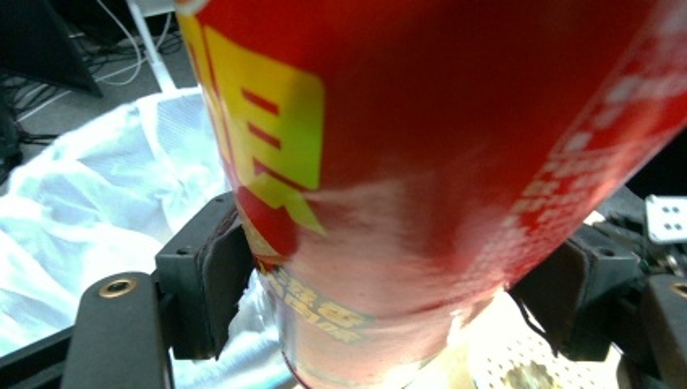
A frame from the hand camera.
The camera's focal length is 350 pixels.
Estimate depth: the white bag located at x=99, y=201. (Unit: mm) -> Looks like 283 millimetres.
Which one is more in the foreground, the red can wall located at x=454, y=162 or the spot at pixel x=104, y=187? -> Pretty sure it's the red can wall located at x=454, y=162.
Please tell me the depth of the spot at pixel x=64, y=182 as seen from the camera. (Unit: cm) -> Depth: 25.2 centimetres.
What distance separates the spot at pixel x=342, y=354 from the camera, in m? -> It's roughly 0.083 metres from the lens.
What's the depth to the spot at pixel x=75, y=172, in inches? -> The camera is 10.2 inches from the spot at pixel x=75, y=172.
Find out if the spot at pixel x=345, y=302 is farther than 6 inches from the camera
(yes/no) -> no
